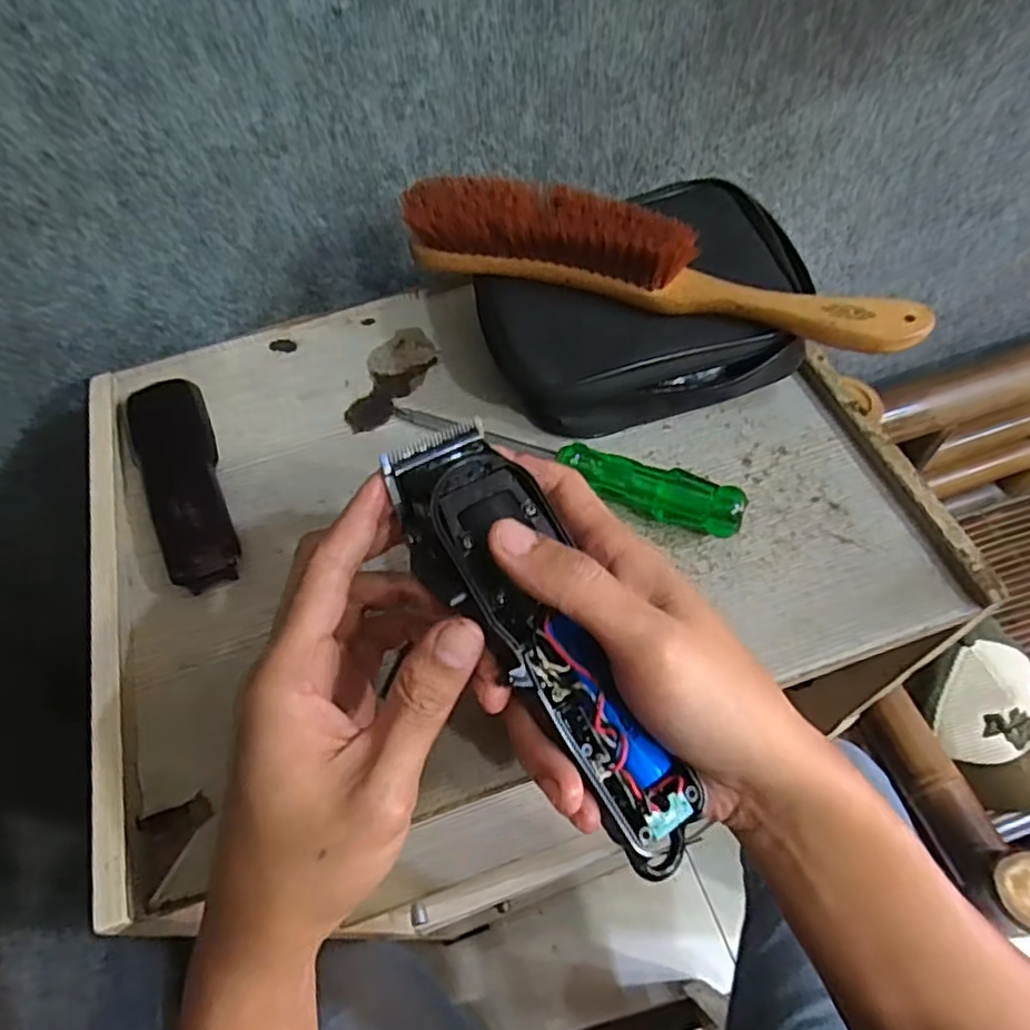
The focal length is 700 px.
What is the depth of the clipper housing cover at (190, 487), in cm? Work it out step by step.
Edge pixels: (156, 383), (213, 587)
Physical span across the view ≈ 11.4 cm
Span in pixels = sqrt((213 - 156)^2 + (587 - 383)^2) = 212 px
Distance from the camera = focal length * physical span / span in pixels = 700 * 11.4 / 212 = 37.6 cm
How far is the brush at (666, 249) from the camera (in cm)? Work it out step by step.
Edge pixels: (403, 209), (932, 313)
Physical span across the view ≈ 27.1 cm
Span in pixels = sqrt((932 - 403)^2 + (313 - 209)^2) = 539 px
Distance from the camera = focal length * physical span / span in pixels = 700 * 27.1 / 539 = 35.2 cm
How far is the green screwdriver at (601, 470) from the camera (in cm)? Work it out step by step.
Edge pixels: (395, 417), (744, 514)
Physical span across the view ≈ 18.7 cm
Span in pixels = sqrt((744 - 395)^2 + (514 - 417)^2) = 362 px
Distance from the camera = focal length * physical span / span in pixels = 700 * 18.7 / 362 = 36.2 cm
